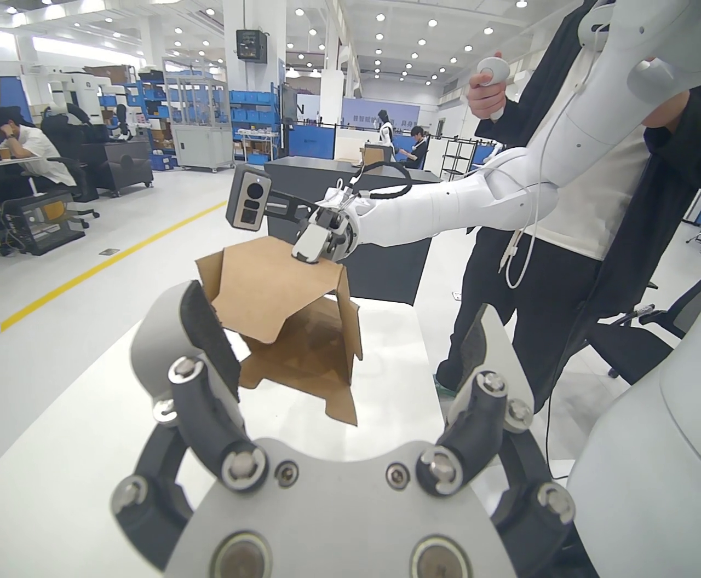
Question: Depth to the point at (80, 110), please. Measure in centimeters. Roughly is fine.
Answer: 279 cm

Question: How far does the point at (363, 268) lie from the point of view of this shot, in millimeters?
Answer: 1200 mm

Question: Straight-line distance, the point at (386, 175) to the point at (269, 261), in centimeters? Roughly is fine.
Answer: 96 cm

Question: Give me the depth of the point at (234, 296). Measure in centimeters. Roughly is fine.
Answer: 16 cm

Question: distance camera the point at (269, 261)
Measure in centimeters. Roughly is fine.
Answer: 20 cm

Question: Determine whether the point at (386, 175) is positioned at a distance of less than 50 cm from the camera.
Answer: no

